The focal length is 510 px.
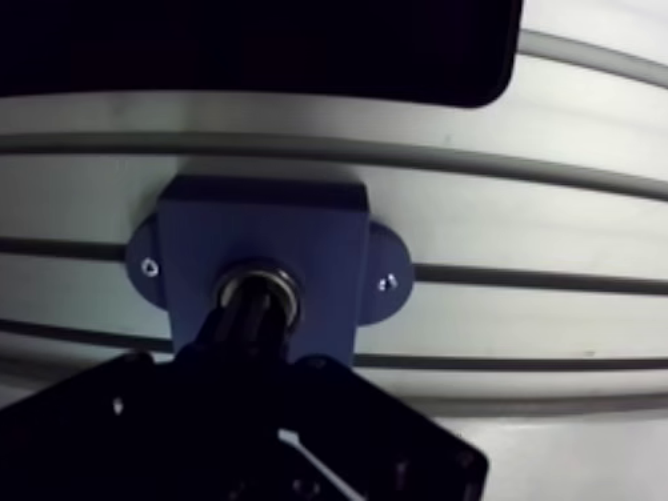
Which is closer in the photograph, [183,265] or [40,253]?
[183,265]

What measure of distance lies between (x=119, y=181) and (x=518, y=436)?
9.22 inches

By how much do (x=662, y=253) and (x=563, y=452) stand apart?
0.129 meters

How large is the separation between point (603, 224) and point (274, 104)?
14.6 cm

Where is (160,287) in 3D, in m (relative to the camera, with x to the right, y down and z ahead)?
(-0.073, 0.015, 0.206)

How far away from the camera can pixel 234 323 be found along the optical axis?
0.499 feet

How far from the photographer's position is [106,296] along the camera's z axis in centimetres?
22.1

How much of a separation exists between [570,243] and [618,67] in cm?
7.9

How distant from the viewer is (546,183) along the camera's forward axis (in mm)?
193

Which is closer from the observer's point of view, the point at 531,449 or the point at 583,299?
the point at 583,299

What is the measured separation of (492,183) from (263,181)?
0.089 metres

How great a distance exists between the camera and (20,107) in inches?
6.98

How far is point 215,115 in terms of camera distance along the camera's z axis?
18.2 cm

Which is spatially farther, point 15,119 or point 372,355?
point 372,355

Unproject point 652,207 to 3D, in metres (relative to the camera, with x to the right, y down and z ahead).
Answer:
(0.142, -0.020, 0.196)

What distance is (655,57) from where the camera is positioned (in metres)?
0.163

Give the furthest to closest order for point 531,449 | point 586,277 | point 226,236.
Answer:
point 531,449 → point 586,277 → point 226,236

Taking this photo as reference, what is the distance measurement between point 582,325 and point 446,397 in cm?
7.8

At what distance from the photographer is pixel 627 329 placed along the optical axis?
0.228 meters

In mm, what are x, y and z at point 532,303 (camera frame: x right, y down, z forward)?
(91, 24, 220)

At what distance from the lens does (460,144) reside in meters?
0.186

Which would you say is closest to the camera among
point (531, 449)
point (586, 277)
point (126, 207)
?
point (126, 207)

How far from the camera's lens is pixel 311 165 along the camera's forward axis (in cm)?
19.1
